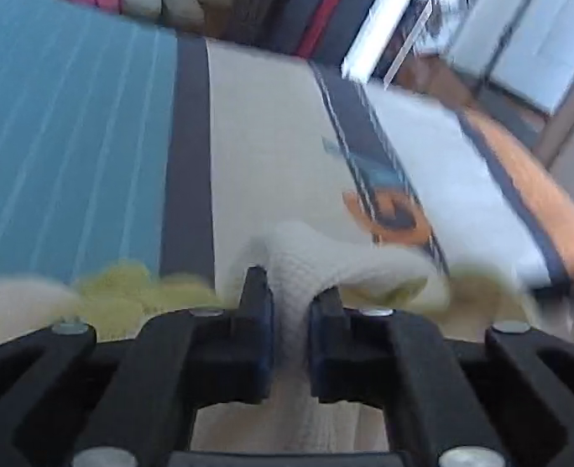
Q: Which has the lower depth value, the spot at pixel 500,109 or the spot at pixel 138,124? Answer in JSON.
A: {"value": "spot at pixel 138,124"}
Q: Depth reading at the spot at pixel 127,102, in m? Round it. Answer in JSON.
A: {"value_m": 0.47}
Q: At what distance from the camera does the spot at pixel 541,435 appear, in m? Round it. Answer in JSON.
A: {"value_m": 0.07}
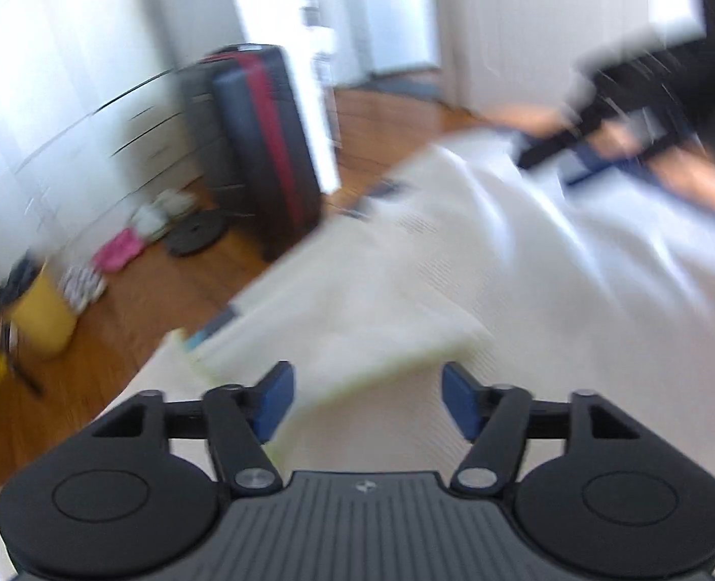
Q: Which has the lower depth value, the spot at pixel 89,78 or the spot at pixel 253,175? Answer in JSON.
A: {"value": "spot at pixel 253,175"}
Q: Depth reading at the spot at pixel 108,40, in m? Round it. Answer in JSON.
A: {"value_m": 0.89}
Q: At what distance from the camera does the spot at pixel 92,194 appear, in m? Round it. Answer in JSON.
A: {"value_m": 1.10}
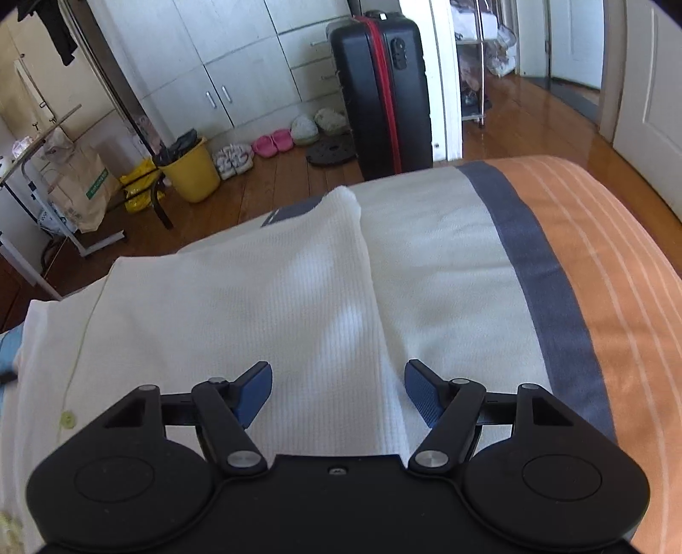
Q: Which has the lower depth value, the spot at pixel 504,336 or the spot at pixel 228,109? Answer in JSON.
A: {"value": "spot at pixel 504,336"}
Q: Depth reading at the spot at pixel 490,195, in m? Round it. Answer in JSON.
A: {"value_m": 0.21}
Q: At what distance from the camera does the spot at pixel 599,307 appear, in m? Round it. Answer in JSON.
A: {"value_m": 0.14}
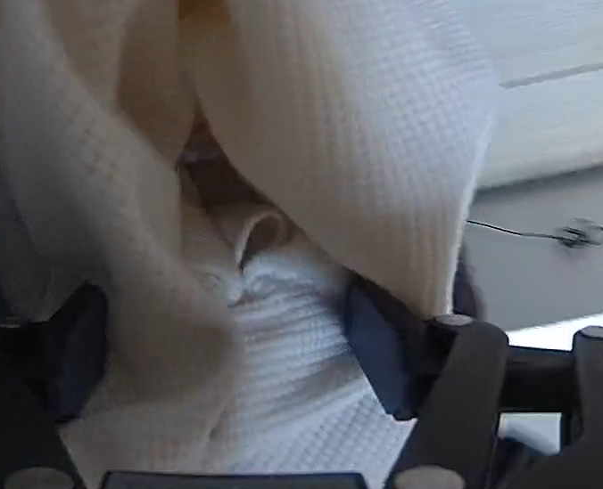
Q: Which has the lower depth value, the spot at pixel 92,31 or the spot at pixel 588,413? Answer in JSON.
A: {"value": "spot at pixel 588,413"}
Q: Depth reading at the spot at pixel 51,438, in m? Round it. Answer in JSON.
A: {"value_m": 0.07}
Q: At what distance from the camera does the spot at pixel 567,216 appear, in m? Round it. Answer in JSON.
A: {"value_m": 1.86}
